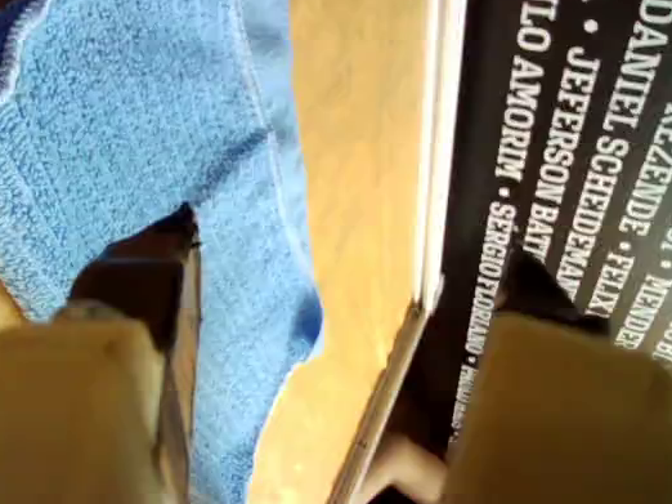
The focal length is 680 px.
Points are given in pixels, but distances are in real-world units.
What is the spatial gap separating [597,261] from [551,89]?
0.234m

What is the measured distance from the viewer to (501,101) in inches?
26.20

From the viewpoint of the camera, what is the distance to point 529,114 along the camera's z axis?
26.15 inches

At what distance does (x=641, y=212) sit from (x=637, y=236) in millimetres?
38

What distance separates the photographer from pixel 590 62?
23.64 inches

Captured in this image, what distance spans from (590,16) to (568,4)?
0.020 metres

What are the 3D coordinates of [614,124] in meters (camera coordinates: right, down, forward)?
(0.253, -0.116, 0.637)

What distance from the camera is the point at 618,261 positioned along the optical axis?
30.15 inches

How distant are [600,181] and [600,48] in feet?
0.499

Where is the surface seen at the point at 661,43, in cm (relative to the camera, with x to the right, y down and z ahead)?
(26.0, -16.7, 56.4)

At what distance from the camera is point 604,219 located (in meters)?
0.729

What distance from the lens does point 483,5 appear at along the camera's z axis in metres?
0.596

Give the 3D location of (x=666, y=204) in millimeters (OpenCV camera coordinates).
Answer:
(322, -46, 683)

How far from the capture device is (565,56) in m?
0.605

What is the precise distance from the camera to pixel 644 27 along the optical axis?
560 millimetres

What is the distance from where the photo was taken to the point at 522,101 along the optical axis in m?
0.657

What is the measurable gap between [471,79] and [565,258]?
258mm
